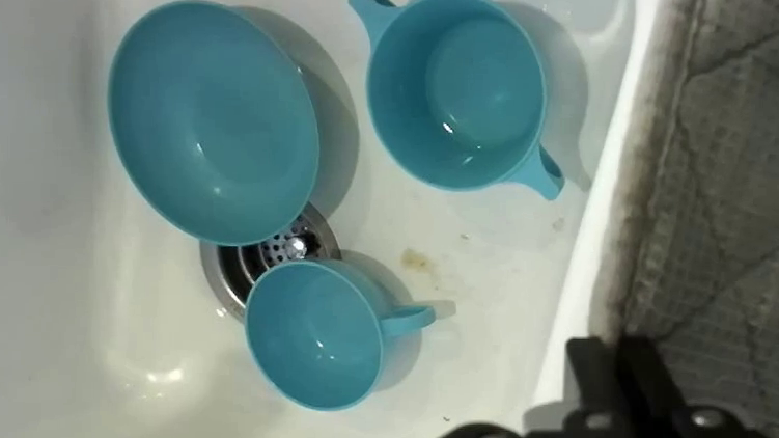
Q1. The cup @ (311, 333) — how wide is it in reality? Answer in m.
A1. 0.098m

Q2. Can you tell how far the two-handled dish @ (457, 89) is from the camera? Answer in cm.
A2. 42.5cm

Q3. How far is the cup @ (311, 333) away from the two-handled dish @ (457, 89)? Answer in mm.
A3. 191mm

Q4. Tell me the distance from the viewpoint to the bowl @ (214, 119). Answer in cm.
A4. 48.0cm

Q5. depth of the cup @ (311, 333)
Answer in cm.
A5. 50.7cm

